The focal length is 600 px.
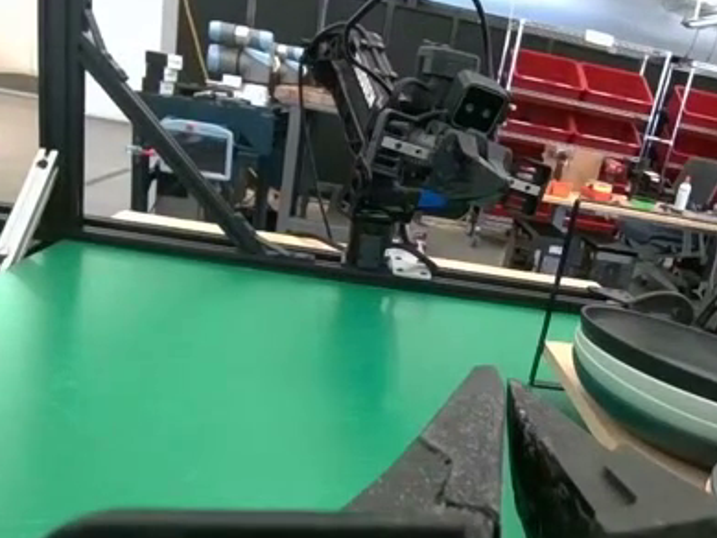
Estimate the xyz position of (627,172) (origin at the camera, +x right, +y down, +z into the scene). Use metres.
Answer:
(1.552, -0.560, 3.277)

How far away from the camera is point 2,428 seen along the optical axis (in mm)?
365

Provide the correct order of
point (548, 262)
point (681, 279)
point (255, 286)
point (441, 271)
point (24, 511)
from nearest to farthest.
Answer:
point (24, 511) < point (255, 286) < point (441, 271) < point (548, 262) < point (681, 279)

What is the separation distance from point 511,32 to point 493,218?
116.8 cm

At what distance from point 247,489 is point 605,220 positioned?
3.109 meters

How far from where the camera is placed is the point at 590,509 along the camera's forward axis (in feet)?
0.187

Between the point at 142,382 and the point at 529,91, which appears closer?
the point at 142,382

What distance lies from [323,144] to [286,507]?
9.037 feet

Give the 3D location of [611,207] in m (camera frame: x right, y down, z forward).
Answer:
(1.223, -0.300, 2.761)

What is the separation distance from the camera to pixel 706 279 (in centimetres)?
332.1

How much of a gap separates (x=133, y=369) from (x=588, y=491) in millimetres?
434

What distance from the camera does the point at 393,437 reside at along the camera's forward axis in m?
0.407

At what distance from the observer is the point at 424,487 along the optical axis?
0.062 metres

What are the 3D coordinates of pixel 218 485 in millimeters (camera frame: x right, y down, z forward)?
(-76, 120, 338)

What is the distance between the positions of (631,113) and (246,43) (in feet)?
7.984

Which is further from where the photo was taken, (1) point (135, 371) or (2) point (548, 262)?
(2) point (548, 262)

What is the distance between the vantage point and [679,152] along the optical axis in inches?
145.10

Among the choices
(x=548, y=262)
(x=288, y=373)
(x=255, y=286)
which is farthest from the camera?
(x=548, y=262)

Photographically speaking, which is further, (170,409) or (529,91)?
(529,91)

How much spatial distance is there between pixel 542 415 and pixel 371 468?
308 millimetres

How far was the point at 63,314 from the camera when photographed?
52.2 centimetres

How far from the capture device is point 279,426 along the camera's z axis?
0.402 meters

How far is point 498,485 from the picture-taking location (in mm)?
63
